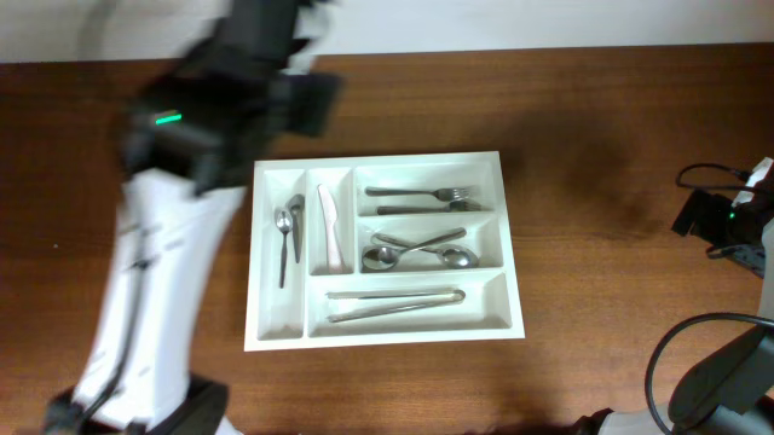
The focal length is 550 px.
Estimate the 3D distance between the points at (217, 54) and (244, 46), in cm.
2.4
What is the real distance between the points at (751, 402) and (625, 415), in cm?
23.3
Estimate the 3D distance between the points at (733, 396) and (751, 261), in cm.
35.0
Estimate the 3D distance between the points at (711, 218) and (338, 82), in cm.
53.4
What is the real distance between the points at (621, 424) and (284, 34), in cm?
57.1
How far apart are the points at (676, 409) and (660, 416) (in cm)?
8.0
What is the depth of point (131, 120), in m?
0.384
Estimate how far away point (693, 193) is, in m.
0.767
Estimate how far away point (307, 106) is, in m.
0.540
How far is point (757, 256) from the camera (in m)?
0.720
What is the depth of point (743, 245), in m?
0.690
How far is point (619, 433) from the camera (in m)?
0.641
